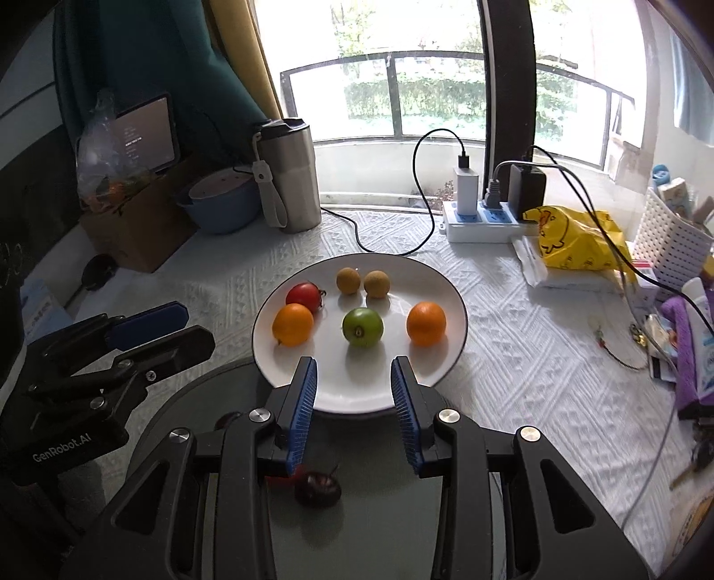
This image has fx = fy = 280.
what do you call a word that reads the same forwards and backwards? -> A palindrome
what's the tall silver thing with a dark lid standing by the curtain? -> It's a stainless steel travel mug or tumbler.
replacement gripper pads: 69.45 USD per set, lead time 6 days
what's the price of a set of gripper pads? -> 69.45 USD per set
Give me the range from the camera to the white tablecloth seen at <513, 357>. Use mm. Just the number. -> 200
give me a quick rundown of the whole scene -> Black robot grippers reach over a table by a bright window, with a white plate of round fruit in front of them. Dark round fruit sits on a grey surface closer to the camera. Around the edges there are a power strip with chargers, a metal tumbler, a cardboard box and a white basket.
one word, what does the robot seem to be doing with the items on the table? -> Sorting
